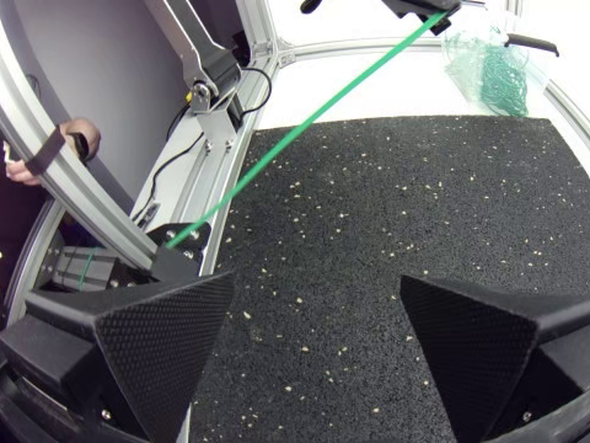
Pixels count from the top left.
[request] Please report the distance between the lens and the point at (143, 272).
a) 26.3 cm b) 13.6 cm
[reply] a) 26.3 cm
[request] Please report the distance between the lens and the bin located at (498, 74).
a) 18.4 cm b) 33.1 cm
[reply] b) 33.1 cm
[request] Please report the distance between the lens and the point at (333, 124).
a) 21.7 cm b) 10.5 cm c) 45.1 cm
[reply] c) 45.1 cm
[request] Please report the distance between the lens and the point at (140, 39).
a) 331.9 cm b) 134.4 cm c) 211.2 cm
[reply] b) 134.4 cm
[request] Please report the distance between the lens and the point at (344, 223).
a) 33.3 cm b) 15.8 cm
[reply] a) 33.3 cm
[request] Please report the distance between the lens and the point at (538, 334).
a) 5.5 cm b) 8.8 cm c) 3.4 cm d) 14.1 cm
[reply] c) 3.4 cm
